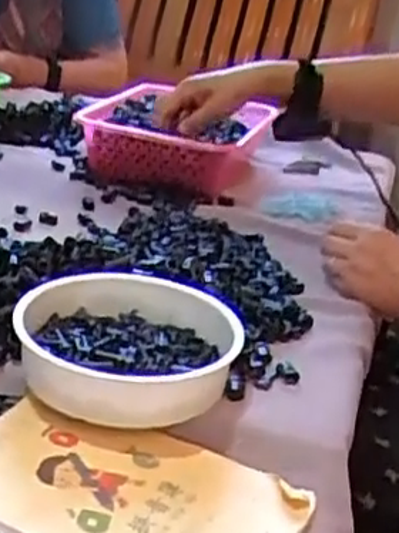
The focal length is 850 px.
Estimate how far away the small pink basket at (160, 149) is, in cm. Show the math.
Edge pixels: (73, 116), (257, 148)
Real size ≈ 25.6 cm
Size in pixels = √((257 − 73)² + (148 − 116)²) = 187 px
Depth = focal length × real size / size in pixels = 850 × 25.6 / 187 = 116.4 cm
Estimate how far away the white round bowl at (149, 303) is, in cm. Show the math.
Edge pixels: (13, 329), (244, 329)
Real size ≈ 17.2 cm
Size in pixels = 244 − 13 = 231 px
Depth = focal length × real size / size in pixels = 850 × 17.2 / 231 = 63.3 cm
